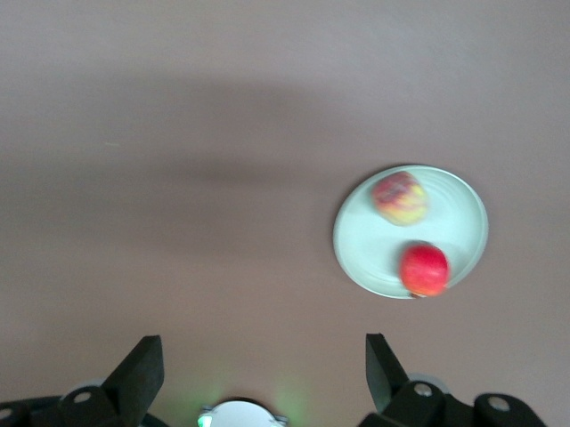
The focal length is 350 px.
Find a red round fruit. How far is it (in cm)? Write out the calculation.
Location: (424, 267)
Edge pixels: (424, 244), (424, 295)
Span in the image = 295 − 244 = 51 px
Physical span ≈ 7.6 cm
Depth = focal length × physical span ÷ span in the image = 350 × 7.6 ÷ 51 = 52.2 cm
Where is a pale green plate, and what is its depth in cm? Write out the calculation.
Location: (369, 244)
Edge pixels: (335, 250), (484, 211)
Span in the image = √((484 − 335)² + (250 − 211)²) = 154 px
Physical span ≈ 23.0 cm
Depth = focal length × physical span ÷ span in the image = 350 × 23.0 ÷ 154 = 52.3 cm
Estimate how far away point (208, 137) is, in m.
0.52
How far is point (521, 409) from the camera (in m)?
0.09
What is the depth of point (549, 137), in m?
0.48
